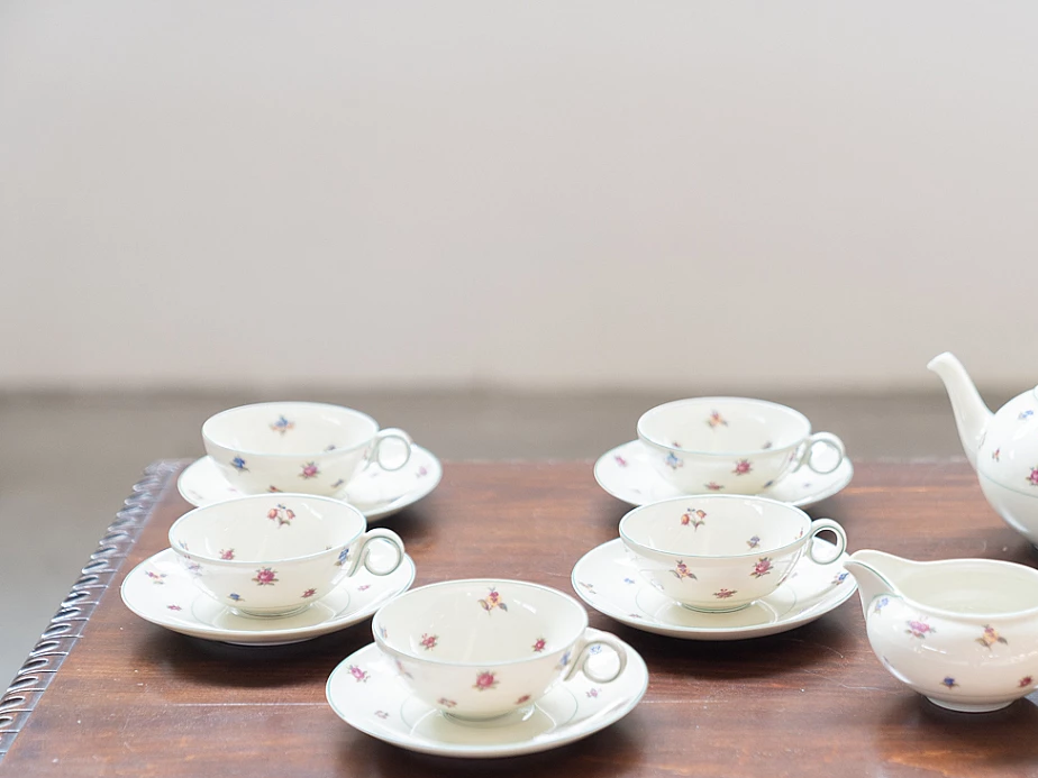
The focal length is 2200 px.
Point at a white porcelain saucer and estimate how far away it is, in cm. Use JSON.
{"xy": [494, 738], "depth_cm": 101.1}
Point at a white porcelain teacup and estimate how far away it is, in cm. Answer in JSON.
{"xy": [488, 644], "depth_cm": 107.6}
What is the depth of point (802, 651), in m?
1.130
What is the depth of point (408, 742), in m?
0.996
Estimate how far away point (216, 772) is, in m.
1.006
